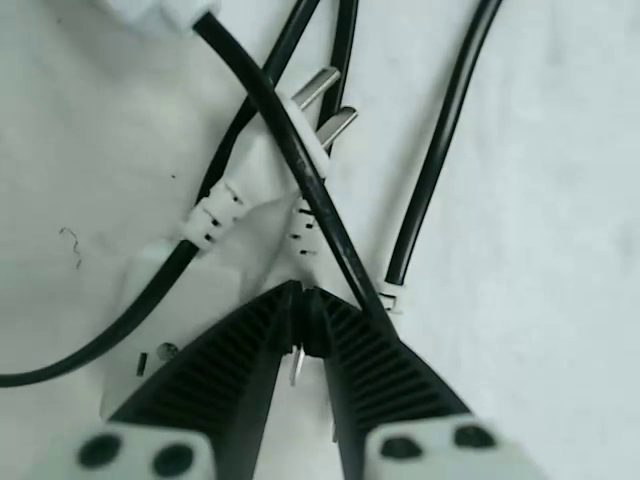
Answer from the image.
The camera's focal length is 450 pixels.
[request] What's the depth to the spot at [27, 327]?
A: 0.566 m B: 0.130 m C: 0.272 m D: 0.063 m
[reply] B
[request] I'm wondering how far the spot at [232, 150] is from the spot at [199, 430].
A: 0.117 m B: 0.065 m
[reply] B
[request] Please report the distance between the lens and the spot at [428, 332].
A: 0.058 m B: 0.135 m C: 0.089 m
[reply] B
